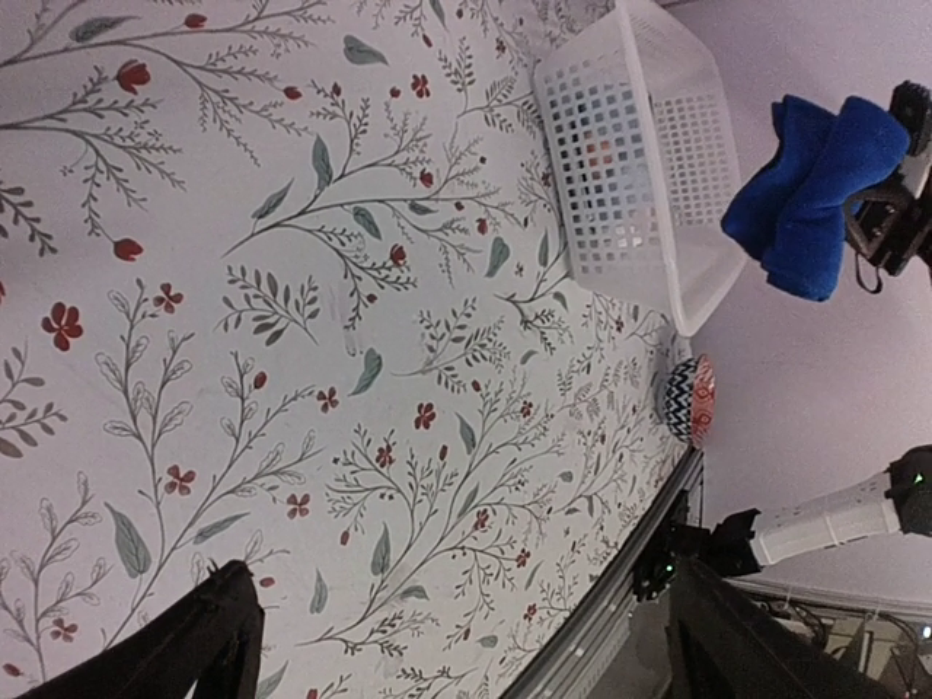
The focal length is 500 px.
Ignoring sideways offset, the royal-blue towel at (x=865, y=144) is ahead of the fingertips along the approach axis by 0.201 metres.
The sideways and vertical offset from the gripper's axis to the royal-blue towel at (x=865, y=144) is 0.260 metres to the right and 0.104 metres up.
